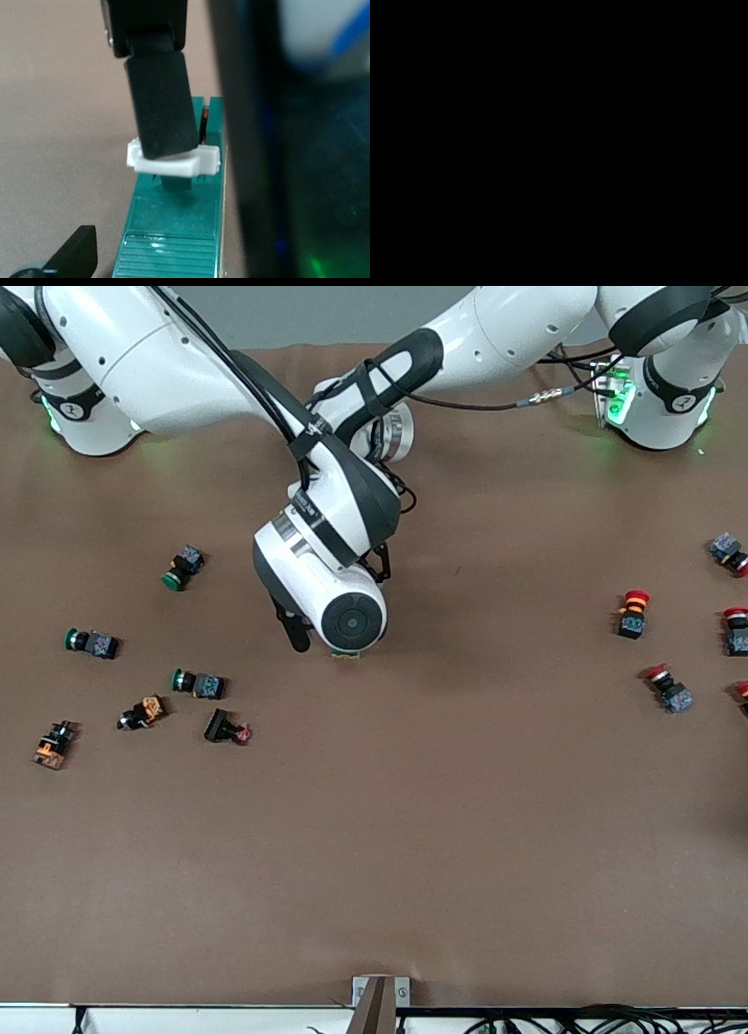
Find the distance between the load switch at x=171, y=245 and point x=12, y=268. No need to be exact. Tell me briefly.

About 9 centimetres, straight-line.

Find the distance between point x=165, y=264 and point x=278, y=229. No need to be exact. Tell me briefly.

About 5 centimetres, straight-line.

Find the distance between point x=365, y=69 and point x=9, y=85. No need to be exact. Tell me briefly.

About 28 centimetres, straight-line.

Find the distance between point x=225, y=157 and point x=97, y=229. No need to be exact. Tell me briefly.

About 8 centimetres, straight-line.

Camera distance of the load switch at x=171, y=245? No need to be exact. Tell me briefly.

13 centimetres, roughly.

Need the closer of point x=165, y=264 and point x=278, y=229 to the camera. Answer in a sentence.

I'd say point x=278, y=229.

